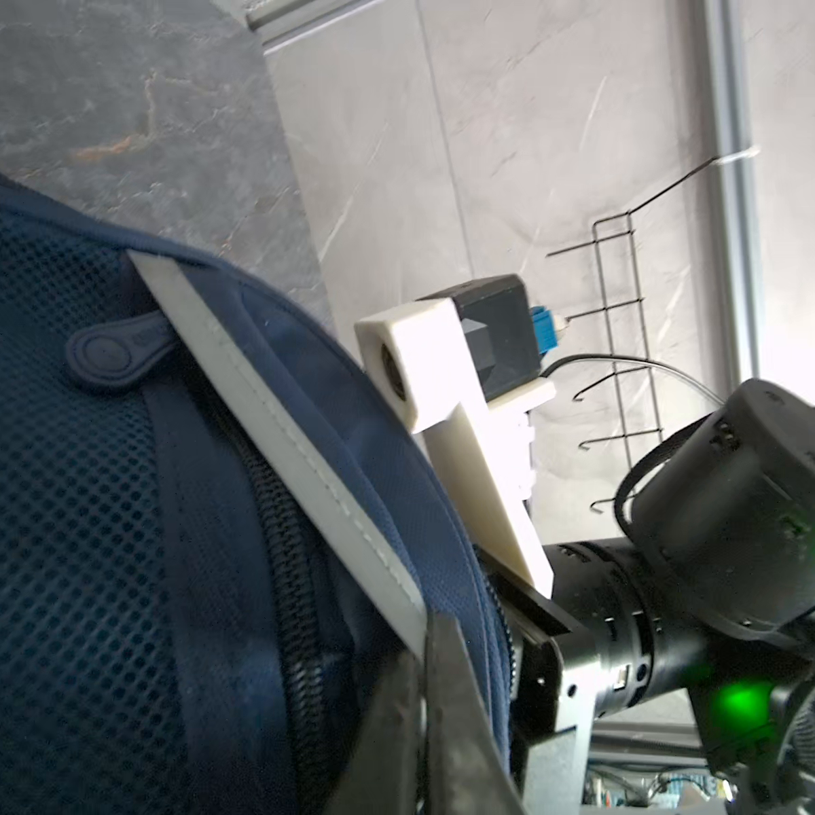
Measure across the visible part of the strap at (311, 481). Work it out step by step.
True size ~ 10.5 cm
Edges: (138, 252), (425, 632)
Apparent size = sqrt((425 - 138)**2 + (632 - 252)**2) = 476 px
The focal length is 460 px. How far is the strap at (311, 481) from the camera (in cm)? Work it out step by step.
Depth = focal length * true size / apparent size = 460 * 10.5 / 476 = 10.1 cm
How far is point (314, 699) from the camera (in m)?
0.085
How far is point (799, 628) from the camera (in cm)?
15.3
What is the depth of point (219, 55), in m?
0.454
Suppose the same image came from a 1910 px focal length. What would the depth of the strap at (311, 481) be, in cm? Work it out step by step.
Depth = focal length * true size / apparent size = 1910 * 10.5 / 476 = 42.1 cm
